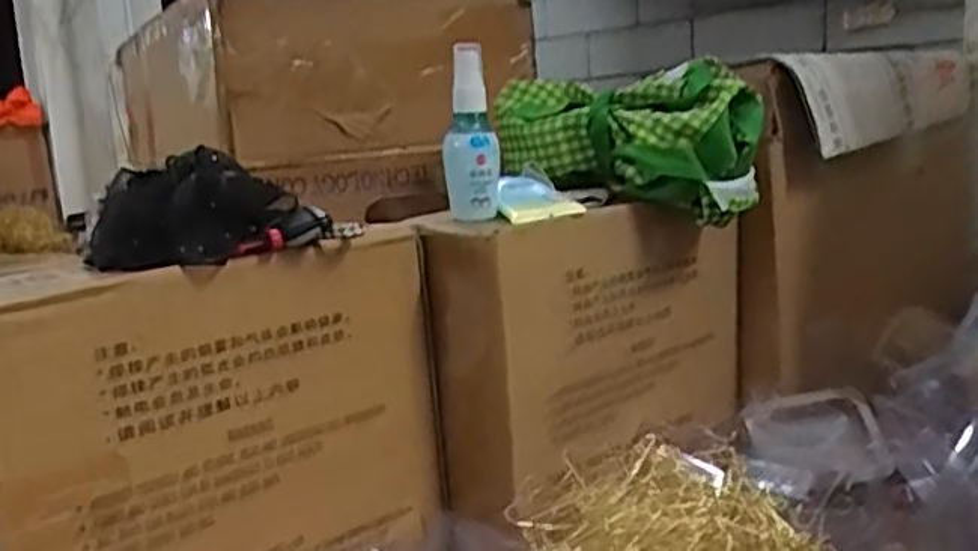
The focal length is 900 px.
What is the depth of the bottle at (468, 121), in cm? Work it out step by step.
Edge pixels: (471, 41), (470, 221)
Real size ≈ 12.6 cm
Apparent size = √((471 − 470)² + (221 − 41)²) = 180 px
Distance = focal length × real size / apparent size = 900 × 12.6 / 180 = 63.0 cm
